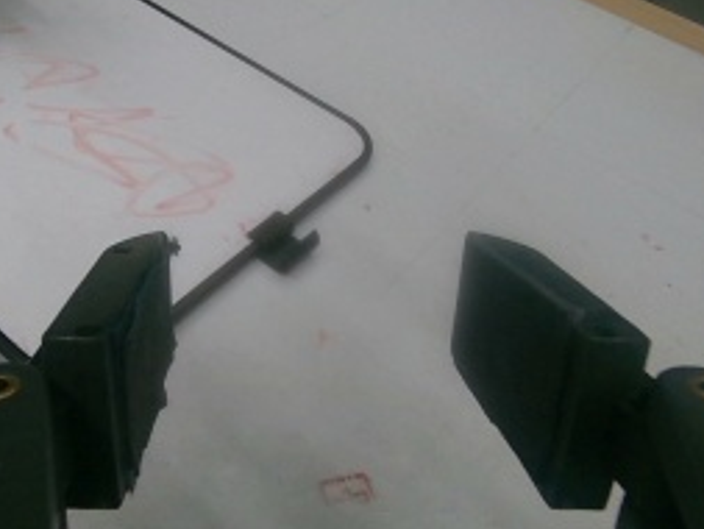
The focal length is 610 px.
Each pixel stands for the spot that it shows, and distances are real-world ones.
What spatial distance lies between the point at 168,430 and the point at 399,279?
9.3 centimetres

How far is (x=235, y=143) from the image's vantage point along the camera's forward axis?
0.229 meters

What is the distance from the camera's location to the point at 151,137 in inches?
8.64

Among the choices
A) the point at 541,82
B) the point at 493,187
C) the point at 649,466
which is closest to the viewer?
the point at 649,466

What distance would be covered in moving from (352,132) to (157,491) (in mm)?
162

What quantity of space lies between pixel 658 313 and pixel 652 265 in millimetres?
24

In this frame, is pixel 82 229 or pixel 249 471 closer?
pixel 249 471

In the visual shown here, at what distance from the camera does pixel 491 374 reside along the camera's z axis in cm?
9.7

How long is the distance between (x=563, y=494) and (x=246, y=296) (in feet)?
0.399

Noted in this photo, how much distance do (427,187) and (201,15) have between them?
0.144 meters

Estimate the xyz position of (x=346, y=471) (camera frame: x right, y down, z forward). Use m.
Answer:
(-0.002, 0.055, 0.161)

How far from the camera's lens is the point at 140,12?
0.893ft

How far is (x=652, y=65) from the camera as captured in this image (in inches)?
14.12

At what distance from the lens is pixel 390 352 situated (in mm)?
190

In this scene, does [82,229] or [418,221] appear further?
[418,221]

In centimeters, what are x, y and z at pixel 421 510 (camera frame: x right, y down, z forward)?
(1.7, 6.4, 16.0)

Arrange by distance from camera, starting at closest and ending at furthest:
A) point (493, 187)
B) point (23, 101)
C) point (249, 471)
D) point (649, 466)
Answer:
1. point (649, 466)
2. point (249, 471)
3. point (23, 101)
4. point (493, 187)

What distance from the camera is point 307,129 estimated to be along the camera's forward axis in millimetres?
247

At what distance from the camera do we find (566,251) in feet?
0.788

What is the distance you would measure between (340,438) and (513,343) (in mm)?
87

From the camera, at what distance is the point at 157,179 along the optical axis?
0.207 metres

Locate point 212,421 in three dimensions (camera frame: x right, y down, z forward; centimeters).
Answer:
(-3.8, 4.2, 15.9)

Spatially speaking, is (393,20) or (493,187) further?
(393,20)
